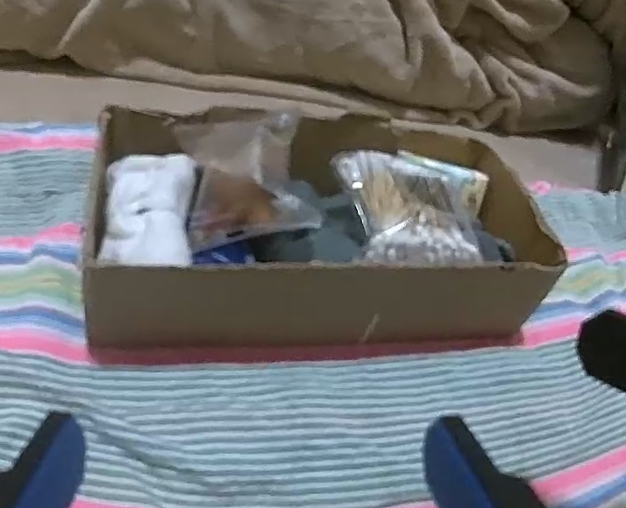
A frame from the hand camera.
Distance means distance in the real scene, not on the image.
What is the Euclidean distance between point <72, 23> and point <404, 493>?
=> 18.3 in
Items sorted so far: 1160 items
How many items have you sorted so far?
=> 1160 items
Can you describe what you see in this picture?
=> An open cardboard box holding a white cloth, clear plastic bags and other small items sits on a colorful striped cloth, with a rumpled brown blanket behind it and parts of your gripper at the edges.
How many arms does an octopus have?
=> Eight arms
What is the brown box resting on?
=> The box is resting on a striped cloth.
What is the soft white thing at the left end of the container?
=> It looks like a rolled or folded white cloth.
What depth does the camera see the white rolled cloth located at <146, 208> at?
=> 9.8 in
